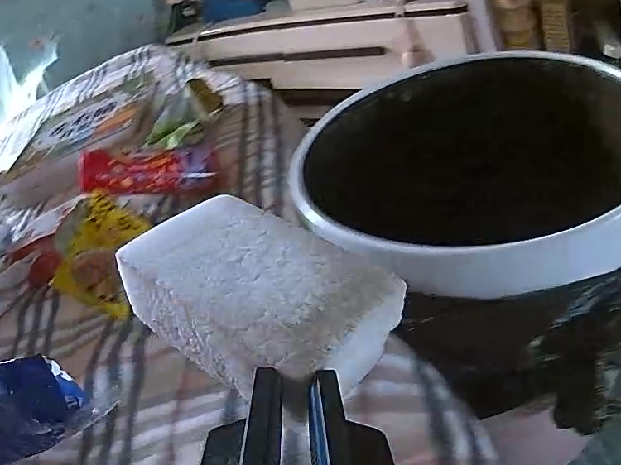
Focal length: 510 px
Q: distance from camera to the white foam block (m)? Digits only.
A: 0.142
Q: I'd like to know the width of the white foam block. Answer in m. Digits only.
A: 0.053
